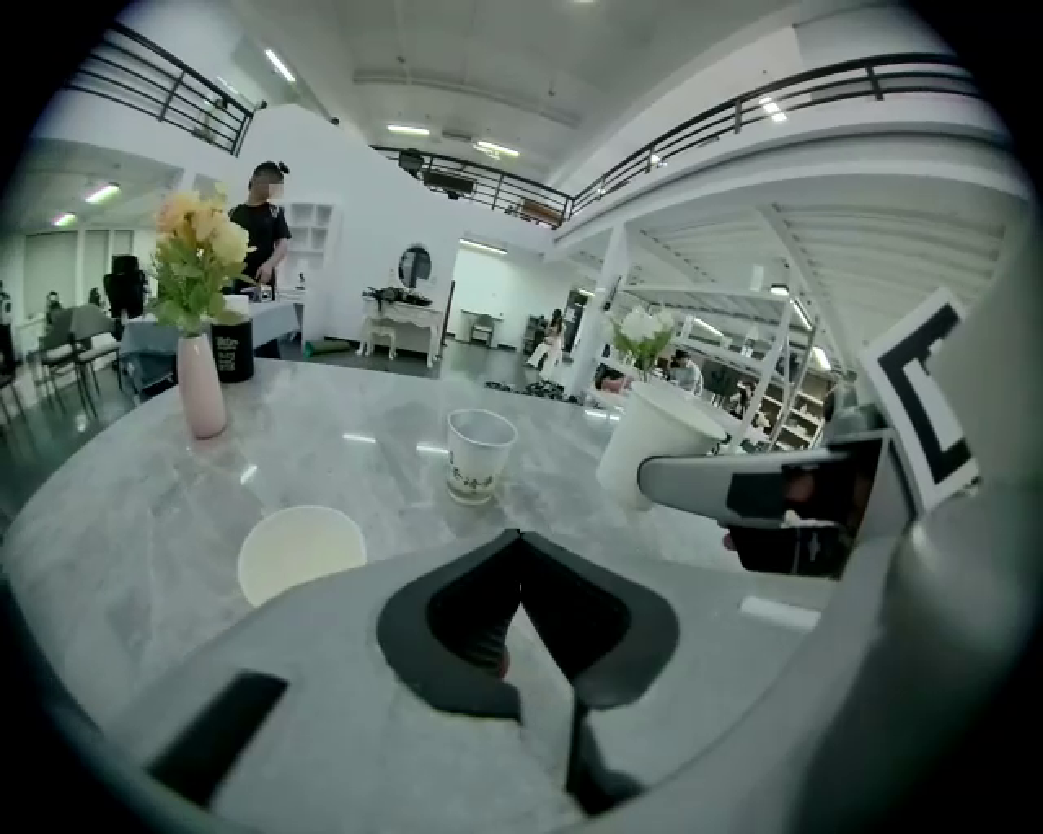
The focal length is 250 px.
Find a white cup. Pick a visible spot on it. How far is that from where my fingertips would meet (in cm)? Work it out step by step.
Where the fingertips would meet: at (539, 524), depth ≈ 11.0 cm
White cup: at (479, 473), depth ≈ 23.6 cm
Ahead = object depth - fingertip depth = 23.6 - 11.0 = 12.6 cm
Right of the fingertips ≈ -4.9 cm
Down from the fingertips ≈ 0.8 cm
Distance = √(ahead² + right² + down²) = √(12.6² + (-4.9)² + 0.8²) = 13.5 cm
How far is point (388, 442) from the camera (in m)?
0.316
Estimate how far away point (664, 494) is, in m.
0.119
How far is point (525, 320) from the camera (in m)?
5.335
